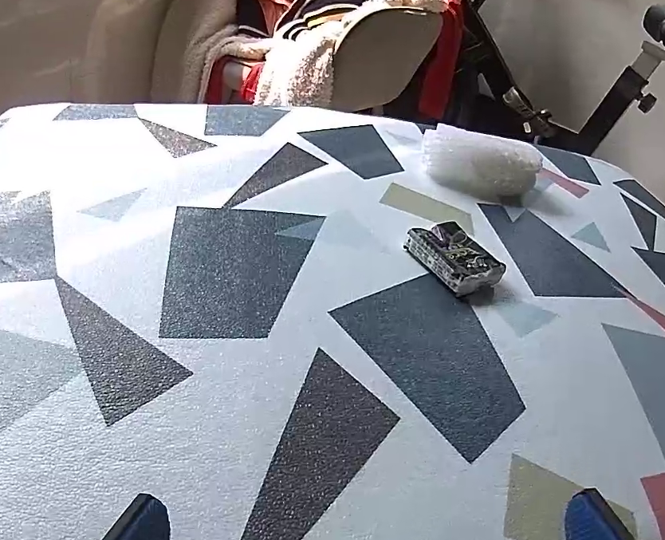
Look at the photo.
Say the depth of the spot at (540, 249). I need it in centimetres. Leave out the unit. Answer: 41.6
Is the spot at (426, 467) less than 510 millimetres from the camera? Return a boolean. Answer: True
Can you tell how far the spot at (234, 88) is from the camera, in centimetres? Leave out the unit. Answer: 97.5
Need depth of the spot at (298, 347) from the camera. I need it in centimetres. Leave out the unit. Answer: 27.7
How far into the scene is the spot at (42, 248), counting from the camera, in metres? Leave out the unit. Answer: 0.316
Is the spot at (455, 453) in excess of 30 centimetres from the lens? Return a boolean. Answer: False
